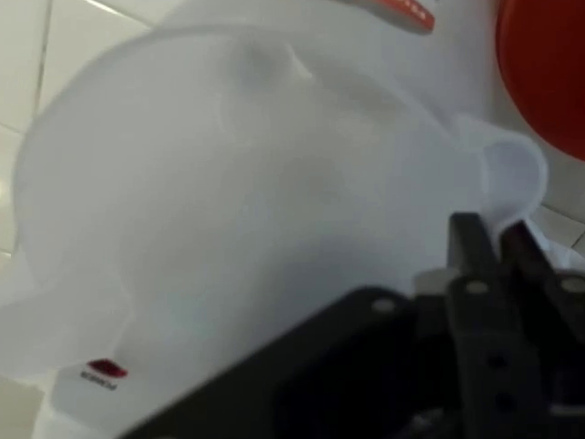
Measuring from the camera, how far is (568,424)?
0.090 metres

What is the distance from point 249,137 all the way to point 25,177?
0.067 m

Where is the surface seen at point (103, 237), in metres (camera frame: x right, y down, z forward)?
(-0.058, 0.005, 0.217)

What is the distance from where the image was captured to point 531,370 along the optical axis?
9.4 centimetres

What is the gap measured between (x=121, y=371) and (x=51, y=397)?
2.5cm

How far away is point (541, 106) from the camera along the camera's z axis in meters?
0.276

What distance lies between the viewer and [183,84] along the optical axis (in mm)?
170

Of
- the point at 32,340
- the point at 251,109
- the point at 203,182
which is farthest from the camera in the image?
the point at 32,340

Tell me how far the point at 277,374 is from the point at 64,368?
178 millimetres

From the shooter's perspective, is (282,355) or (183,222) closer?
(282,355)

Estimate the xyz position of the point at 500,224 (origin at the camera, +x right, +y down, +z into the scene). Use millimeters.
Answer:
(51, 1, 158)

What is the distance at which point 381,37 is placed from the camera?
0.545ft

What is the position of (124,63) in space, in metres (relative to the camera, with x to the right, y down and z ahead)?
(-0.041, -0.039, 0.168)

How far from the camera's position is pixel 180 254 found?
0.216 metres

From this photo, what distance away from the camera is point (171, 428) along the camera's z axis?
94 mm

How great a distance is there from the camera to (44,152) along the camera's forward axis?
0.193m

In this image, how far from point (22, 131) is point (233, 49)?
331 millimetres

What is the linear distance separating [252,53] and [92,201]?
76 millimetres

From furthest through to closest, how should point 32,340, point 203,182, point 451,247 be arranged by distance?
point 32,340, point 203,182, point 451,247

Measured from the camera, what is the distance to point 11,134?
45.5 cm

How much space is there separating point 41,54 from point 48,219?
235 millimetres

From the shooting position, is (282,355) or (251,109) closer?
(282,355)

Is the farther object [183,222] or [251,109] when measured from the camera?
[183,222]
